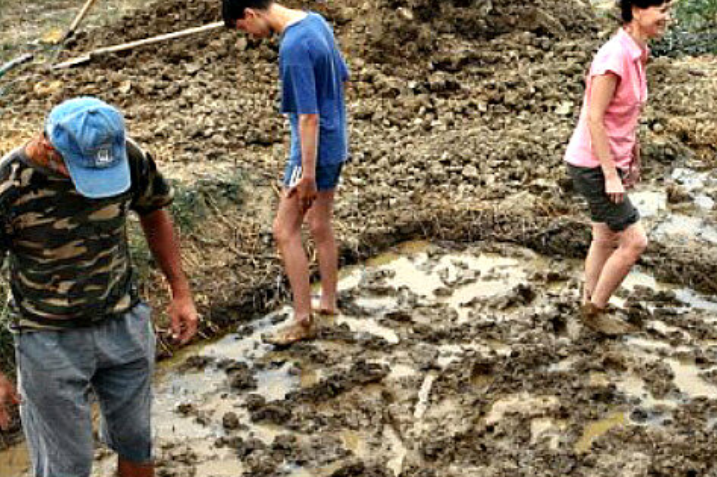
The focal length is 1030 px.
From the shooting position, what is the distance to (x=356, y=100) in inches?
356

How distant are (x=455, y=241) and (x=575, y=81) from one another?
318cm

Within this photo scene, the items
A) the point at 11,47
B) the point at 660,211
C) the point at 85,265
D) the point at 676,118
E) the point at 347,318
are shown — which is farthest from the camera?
the point at 11,47

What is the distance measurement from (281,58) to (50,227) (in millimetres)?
1977

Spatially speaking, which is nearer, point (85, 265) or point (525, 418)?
point (85, 265)

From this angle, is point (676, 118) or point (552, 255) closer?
point (552, 255)

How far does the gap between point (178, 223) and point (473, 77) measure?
393 centimetres

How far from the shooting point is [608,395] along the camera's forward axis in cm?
489

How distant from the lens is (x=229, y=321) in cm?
590

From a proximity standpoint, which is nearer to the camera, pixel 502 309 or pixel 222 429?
pixel 222 429

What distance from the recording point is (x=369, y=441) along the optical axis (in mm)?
4690

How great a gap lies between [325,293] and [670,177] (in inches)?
131

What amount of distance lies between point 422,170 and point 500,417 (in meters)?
3.21

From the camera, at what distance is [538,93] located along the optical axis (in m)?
9.11

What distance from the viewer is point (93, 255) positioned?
3335 mm

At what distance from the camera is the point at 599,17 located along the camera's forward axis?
1164 cm

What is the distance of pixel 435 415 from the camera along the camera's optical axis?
484 cm

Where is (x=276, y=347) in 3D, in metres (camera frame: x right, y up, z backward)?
(-0.43, -0.59, -5.57)

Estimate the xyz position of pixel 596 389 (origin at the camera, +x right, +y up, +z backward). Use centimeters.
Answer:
(116, -74, -491)

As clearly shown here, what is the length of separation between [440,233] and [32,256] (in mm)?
3910

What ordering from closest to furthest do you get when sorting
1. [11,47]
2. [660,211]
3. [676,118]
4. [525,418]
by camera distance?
[525,418], [660,211], [676,118], [11,47]

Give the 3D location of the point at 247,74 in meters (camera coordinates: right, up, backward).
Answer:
(-0.99, 1.47, -9.41)

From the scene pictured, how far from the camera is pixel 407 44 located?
9.58 meters
